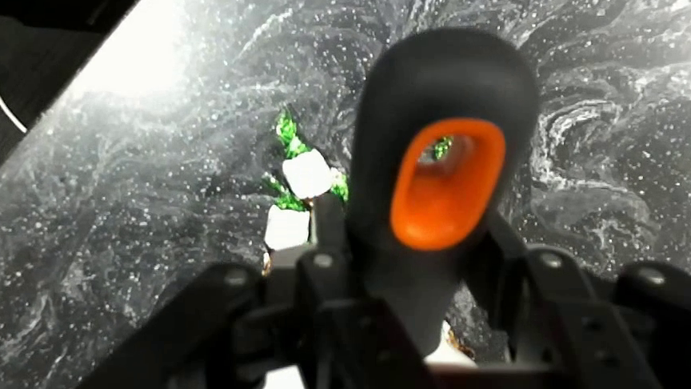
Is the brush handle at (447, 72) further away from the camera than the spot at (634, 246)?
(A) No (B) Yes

A

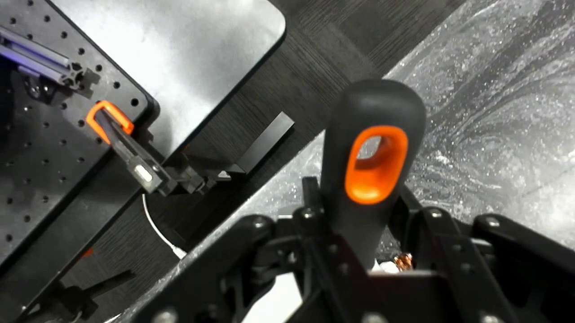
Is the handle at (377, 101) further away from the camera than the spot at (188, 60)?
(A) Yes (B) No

B

